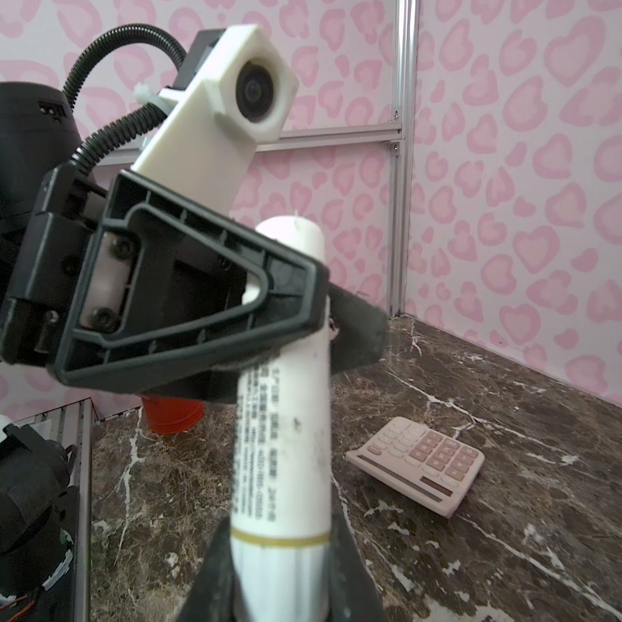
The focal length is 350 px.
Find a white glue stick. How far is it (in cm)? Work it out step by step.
Position in the image: (282, 441)
Edges: (234, 466), (330, 466)
Size in the image = 330 - 234 = 96 px
Actual size ≈ 2.3 cm
Depth = focal length × actual size / size in the image = 350 × 2.3 / 96 = 8.4 cm
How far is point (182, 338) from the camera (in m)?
0.092
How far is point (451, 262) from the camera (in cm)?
74.4
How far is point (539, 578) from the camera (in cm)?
31.7
